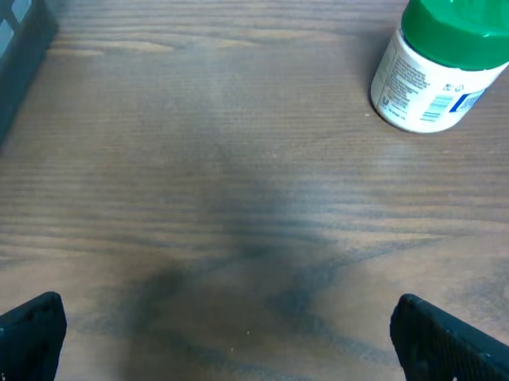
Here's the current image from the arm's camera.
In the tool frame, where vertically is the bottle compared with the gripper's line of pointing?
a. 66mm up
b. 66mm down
a
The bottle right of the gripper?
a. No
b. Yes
b
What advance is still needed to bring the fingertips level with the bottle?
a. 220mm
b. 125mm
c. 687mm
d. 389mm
b
